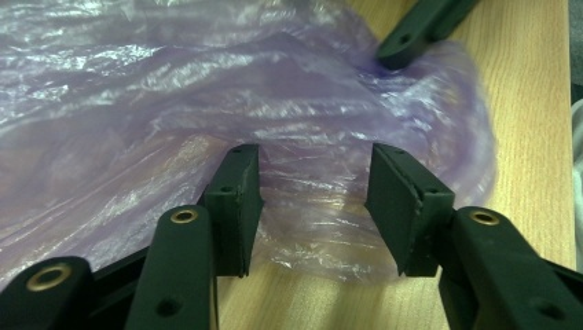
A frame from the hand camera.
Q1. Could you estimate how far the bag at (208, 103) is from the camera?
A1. 4.6 in

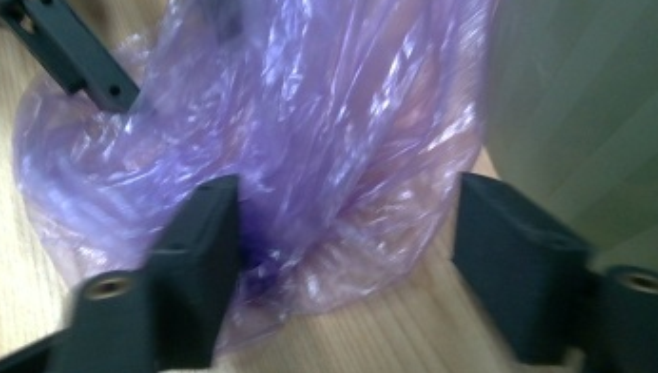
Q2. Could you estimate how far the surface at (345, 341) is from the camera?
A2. 4.1 in

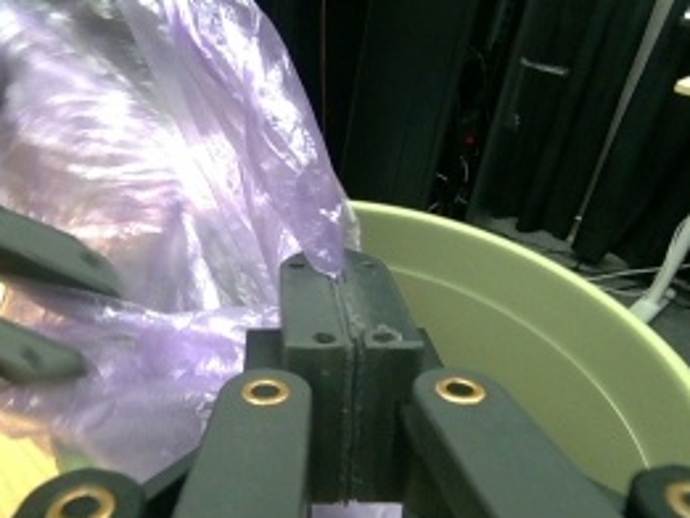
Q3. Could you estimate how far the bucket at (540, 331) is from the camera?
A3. 10.6 in

